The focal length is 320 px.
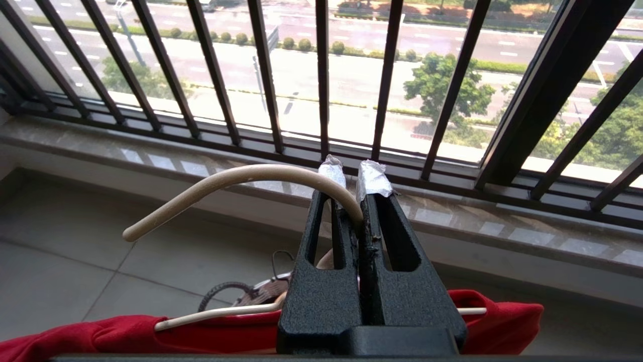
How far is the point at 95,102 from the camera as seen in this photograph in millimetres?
1077
